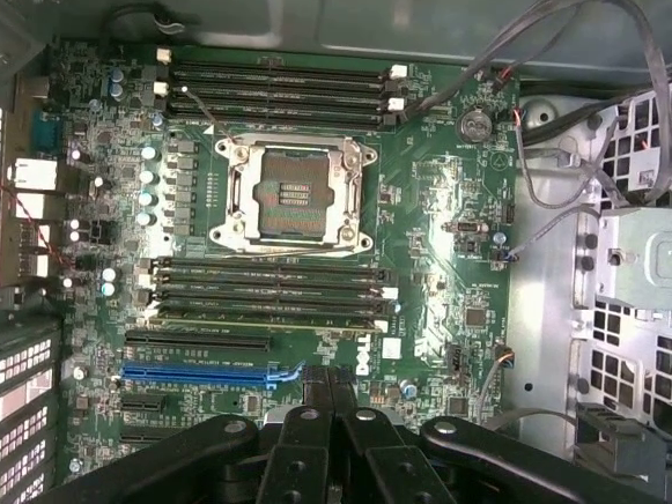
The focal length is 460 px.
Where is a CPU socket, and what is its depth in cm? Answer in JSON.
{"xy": [293, 185], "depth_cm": 28.9}
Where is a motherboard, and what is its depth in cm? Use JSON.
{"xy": [259, 229], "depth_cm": 28.7}
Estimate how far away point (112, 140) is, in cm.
28.8
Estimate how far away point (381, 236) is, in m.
0.293
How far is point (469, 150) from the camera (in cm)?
29.5
